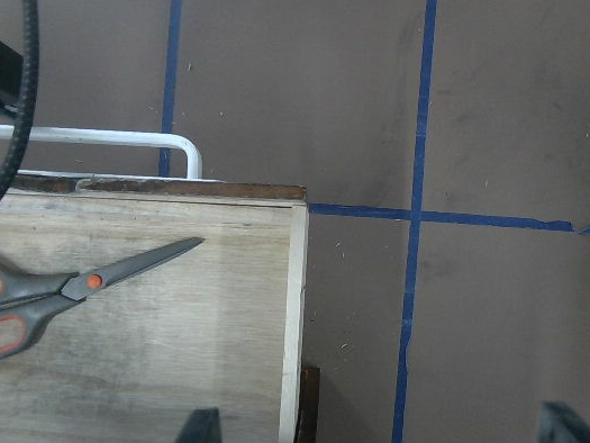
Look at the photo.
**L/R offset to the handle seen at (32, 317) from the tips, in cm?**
23.0 centimetres left

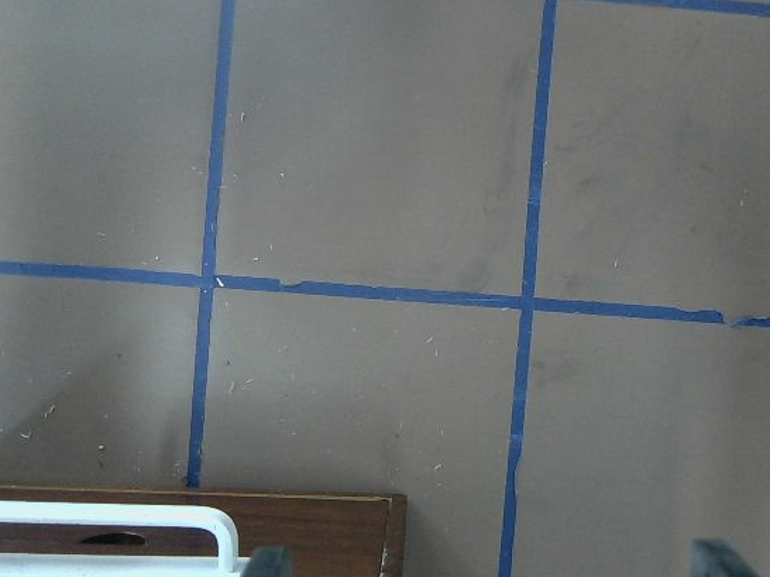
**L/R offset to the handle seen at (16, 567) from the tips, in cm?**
25.2 centimetres left

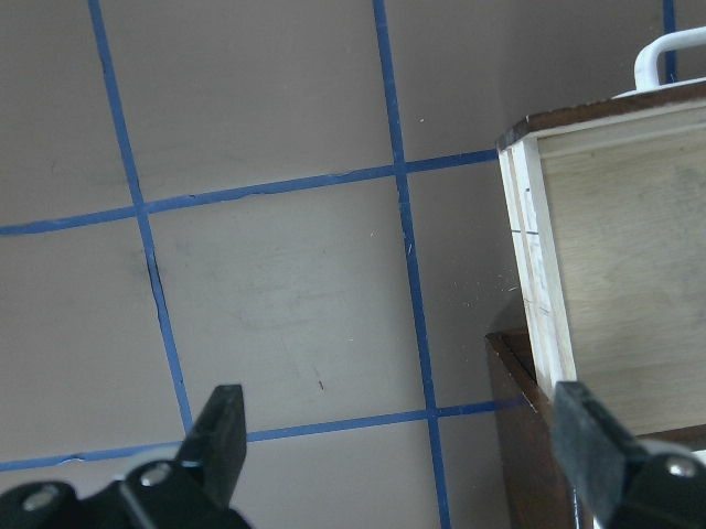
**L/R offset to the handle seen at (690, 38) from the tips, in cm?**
17.5 centimetres right

